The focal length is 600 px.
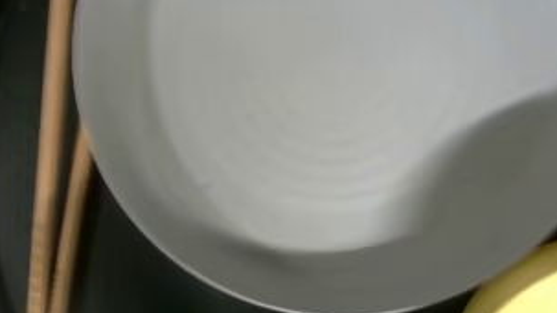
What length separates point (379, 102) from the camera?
0.230m

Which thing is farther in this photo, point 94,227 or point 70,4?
point 94,227

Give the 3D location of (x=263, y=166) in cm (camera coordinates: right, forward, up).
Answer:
(-0.7, 23.6, -0.4)

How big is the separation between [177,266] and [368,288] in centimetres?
7.7

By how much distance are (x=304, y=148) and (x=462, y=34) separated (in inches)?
2.69

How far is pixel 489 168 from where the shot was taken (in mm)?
231

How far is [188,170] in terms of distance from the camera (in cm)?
23.7

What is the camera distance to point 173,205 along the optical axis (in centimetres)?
23.6

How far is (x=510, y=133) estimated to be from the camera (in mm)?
228

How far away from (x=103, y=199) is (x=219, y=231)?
1.99 inches

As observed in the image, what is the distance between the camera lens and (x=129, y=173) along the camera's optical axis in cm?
22.6

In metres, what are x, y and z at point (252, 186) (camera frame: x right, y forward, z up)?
(-0.011, 0.238, -0.012)

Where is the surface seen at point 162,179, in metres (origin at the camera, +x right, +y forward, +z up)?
(-0.047, 0.235, -0.009)

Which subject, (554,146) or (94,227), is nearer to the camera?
(554,146)

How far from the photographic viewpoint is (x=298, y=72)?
0.229 metres

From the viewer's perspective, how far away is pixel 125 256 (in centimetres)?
24.7

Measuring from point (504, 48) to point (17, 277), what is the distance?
0.216 m

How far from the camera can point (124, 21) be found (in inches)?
8.71

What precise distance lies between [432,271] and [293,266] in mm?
51

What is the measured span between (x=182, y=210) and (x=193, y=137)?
1.18 inches
